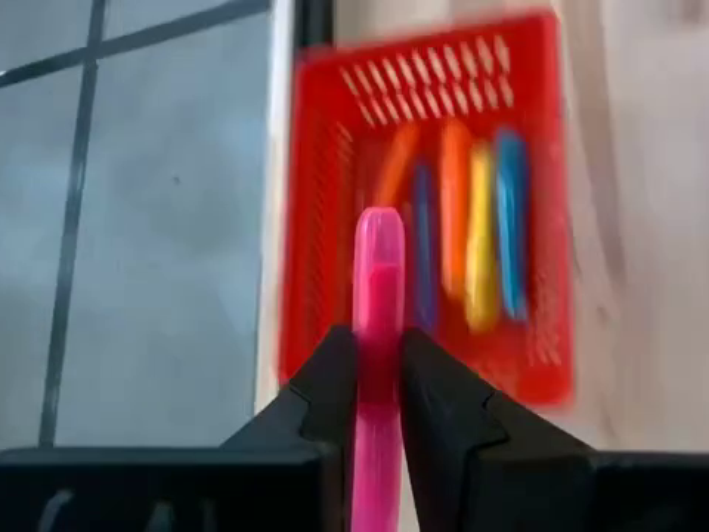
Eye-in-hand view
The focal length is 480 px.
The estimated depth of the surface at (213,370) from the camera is 125.0cm.
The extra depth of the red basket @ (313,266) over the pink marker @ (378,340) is 12.1cm.
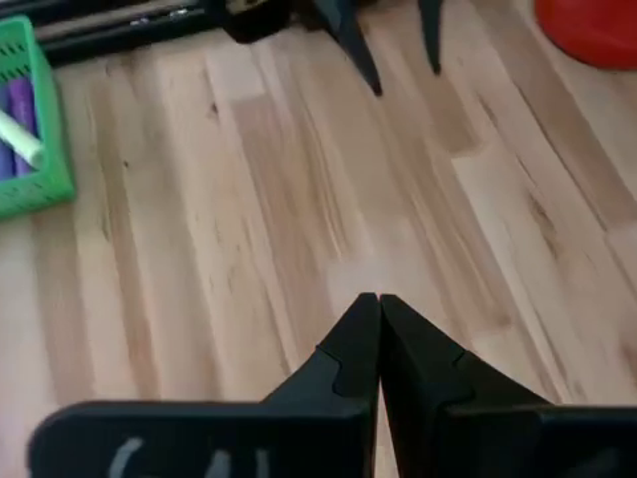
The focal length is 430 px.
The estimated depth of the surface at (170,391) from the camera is 30.5cm.
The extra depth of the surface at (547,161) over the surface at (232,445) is 32.0cm.
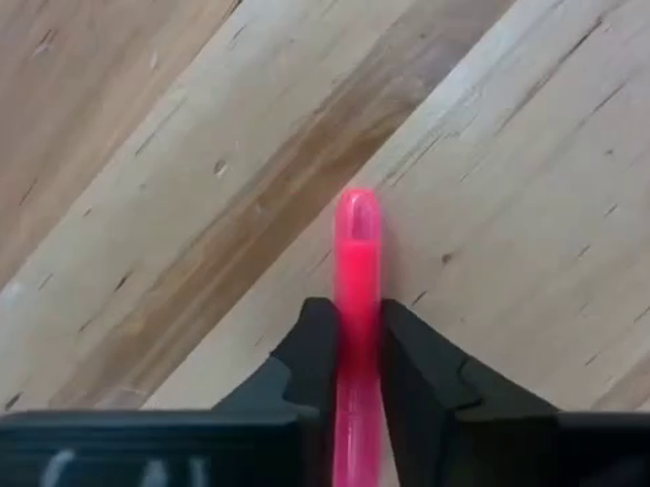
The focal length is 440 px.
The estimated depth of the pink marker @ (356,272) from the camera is 10.2cm.
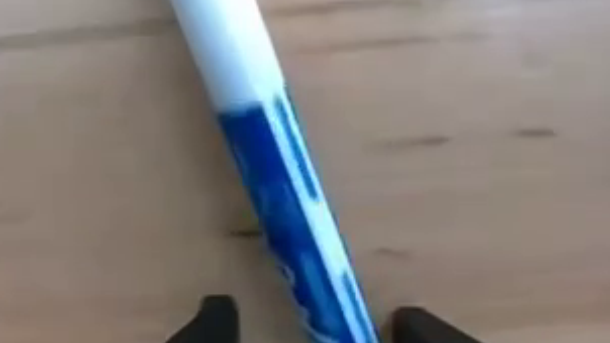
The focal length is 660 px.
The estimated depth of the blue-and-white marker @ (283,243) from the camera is 8.1cm.
